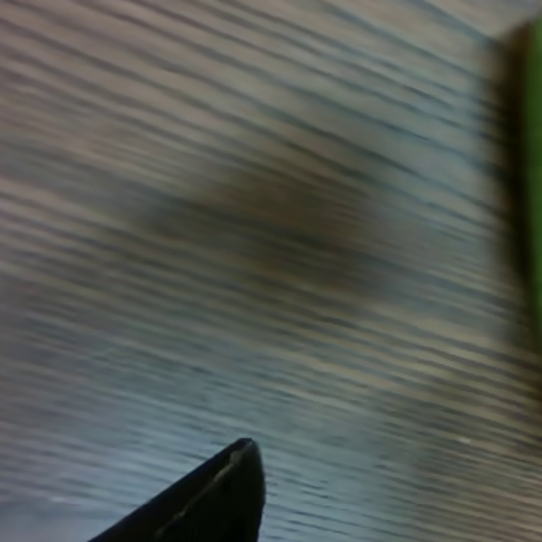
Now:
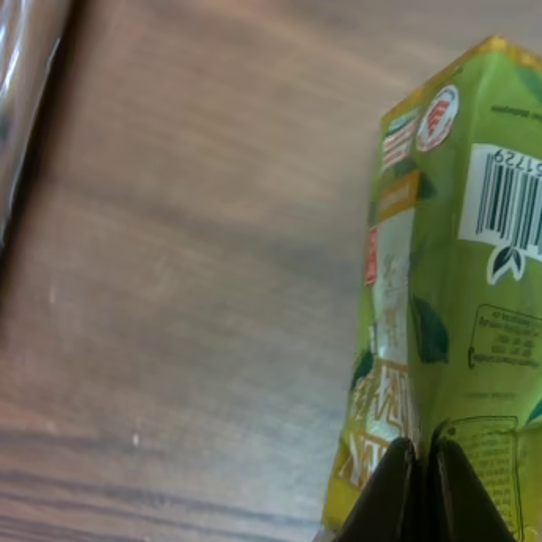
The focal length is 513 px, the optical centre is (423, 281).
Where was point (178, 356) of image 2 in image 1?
[127, 383]
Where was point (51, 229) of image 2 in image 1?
out of view
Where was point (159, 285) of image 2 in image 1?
[100, 287]
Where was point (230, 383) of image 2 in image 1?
[203, 413]
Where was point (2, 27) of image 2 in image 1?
out of view
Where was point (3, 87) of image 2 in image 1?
out of view
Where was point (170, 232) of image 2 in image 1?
[118, 214]
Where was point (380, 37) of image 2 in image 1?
out of view
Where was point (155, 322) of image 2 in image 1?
[92, 337]
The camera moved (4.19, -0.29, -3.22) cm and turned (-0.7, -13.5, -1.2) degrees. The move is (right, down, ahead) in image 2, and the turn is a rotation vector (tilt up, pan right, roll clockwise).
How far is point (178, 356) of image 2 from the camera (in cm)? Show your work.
In image 1: (127, 383)
Lens distortion: small
With the camera's turn undone = (127, 383) rotated by (0.7, 13.5, 1.2) degrees = (270, 363)
Disparity in x = 270 - 178 = 92 px
Pixels from centre = 270 - 423 = -153 px
Depth = (focal length * move right - pixels from centre * move ahead) / disparity = (513 * 4.19 - (-153) * (-3.22)) / 92 = (2149.47 - 492.66) / 92 = 1656.81 / 92 = 18.0 cm
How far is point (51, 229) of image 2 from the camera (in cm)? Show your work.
In image 1: out of view, so can't triangulate
Estimated depth ~ 17.7 cm
